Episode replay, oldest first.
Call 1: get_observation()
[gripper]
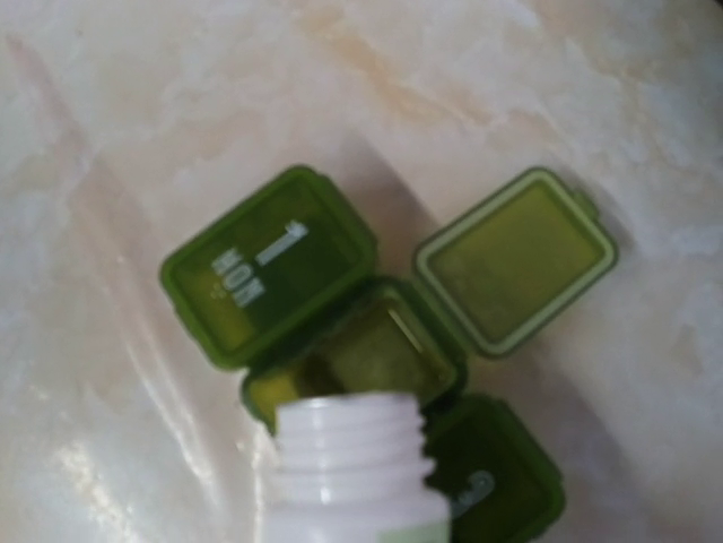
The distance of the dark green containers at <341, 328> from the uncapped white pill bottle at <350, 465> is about 45 mm.
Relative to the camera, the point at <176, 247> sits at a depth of 144 mm.
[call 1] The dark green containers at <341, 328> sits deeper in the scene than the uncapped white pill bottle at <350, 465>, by 43 mm.
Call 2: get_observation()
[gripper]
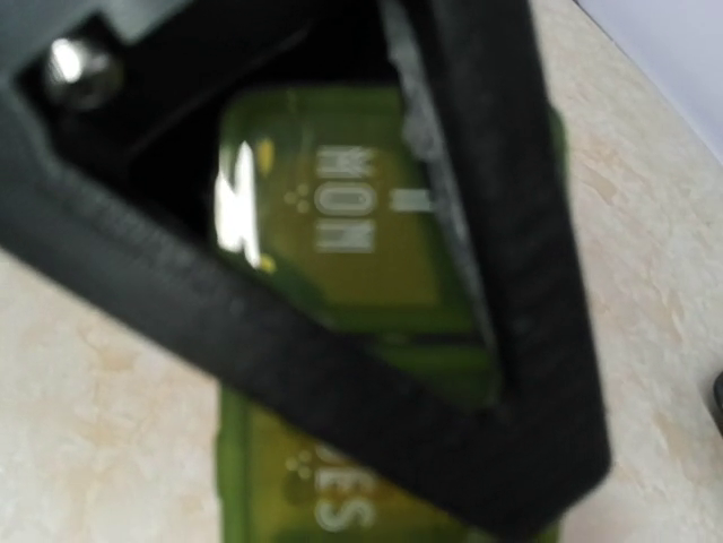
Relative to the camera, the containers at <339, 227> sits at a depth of 63 mm.
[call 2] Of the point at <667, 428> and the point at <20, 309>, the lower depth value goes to the point at <20, 309>.
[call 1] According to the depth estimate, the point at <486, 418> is 103 mm from the camera.
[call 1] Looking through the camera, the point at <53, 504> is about 133 mm away.
